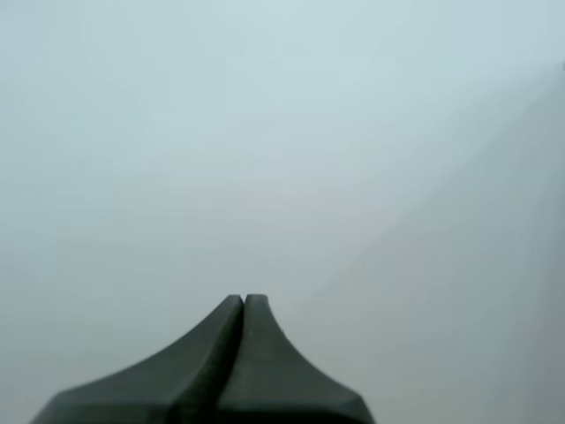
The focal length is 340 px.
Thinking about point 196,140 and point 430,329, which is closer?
point 430,329

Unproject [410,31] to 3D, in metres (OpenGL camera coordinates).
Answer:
(0.180, 0.265, -0.487)

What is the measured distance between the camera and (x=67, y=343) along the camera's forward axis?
1.409ft

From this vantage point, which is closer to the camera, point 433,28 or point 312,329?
point 312,329

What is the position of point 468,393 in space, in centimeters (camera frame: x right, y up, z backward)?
(22.4, -21.7, -41.3)

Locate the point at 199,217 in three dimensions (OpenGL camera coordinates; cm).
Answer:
(-11.3, -0.3, -45.6)

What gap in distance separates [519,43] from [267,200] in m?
0.425

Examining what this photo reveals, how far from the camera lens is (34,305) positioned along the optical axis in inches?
17.18

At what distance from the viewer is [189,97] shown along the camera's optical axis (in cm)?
47.9

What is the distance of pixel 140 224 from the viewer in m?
0.455

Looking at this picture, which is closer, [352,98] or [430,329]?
[430,329]

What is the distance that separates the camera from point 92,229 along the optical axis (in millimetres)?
452

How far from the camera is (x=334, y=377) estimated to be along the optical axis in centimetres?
41.8

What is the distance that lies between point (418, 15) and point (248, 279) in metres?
0.446

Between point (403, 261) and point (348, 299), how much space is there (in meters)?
0.087

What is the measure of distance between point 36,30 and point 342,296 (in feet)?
1.898

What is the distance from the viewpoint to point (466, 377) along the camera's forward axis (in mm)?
416

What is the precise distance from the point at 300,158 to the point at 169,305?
25.8 centimetres

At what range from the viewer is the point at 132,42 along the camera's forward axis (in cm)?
49.3

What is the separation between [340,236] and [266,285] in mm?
115

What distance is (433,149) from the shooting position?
0.466 meters
